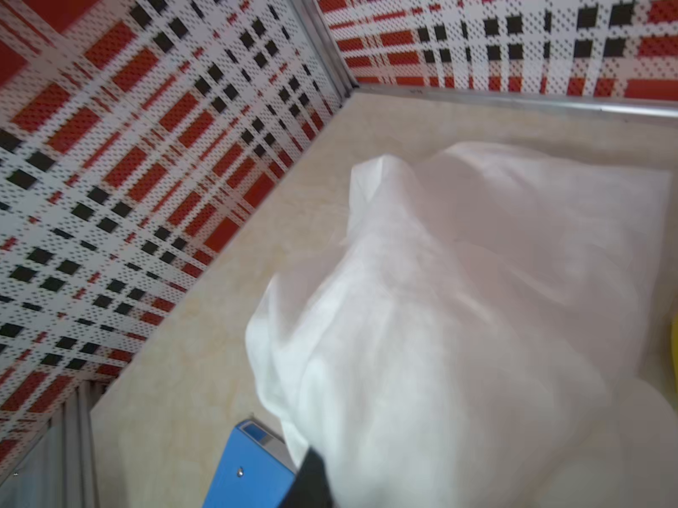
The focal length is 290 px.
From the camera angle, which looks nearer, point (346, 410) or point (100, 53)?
point (346, 410)

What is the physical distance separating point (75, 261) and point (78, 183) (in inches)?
4.67

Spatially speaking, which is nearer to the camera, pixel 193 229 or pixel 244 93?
pixel 244 93

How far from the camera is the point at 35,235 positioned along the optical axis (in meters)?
0.452

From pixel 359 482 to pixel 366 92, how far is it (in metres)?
0.660

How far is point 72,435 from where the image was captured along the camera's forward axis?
498mm

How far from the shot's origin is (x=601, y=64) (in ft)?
1.008

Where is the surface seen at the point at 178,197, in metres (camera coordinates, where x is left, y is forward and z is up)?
(0.285, 0.543, 0.097)

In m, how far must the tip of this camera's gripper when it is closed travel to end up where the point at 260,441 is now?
0.269

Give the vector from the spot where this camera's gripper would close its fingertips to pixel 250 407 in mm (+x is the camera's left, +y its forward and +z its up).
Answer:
(111, 259, -122)

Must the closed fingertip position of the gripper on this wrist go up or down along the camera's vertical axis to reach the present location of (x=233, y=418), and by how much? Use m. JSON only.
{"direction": "down", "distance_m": 0.135}

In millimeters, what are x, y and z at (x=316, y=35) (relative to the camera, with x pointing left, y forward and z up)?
(42, 560, 405)

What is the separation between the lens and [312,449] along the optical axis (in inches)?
2.84

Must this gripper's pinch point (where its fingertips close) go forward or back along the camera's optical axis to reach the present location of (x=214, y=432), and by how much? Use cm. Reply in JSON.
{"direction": "forward", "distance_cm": 26.8}

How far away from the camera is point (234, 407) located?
0.366 metres

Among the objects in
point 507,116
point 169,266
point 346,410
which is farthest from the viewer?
point 169,266

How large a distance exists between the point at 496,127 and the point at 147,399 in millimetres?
616

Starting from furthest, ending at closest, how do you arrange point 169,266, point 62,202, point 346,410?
point 169,266
point 62,202
point 346,410

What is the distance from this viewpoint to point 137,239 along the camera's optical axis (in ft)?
1.738

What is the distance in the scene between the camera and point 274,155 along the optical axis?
2.059 ft

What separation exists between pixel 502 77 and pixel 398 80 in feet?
0.671

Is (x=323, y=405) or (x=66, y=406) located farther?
(x=66, y=406)

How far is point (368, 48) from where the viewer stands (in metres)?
0.530

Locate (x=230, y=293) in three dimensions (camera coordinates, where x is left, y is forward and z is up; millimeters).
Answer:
(169, 475, -59)

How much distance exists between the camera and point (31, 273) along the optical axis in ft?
1.528

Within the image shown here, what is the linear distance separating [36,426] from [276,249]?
0.510m

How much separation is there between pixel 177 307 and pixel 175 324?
3.3 cm
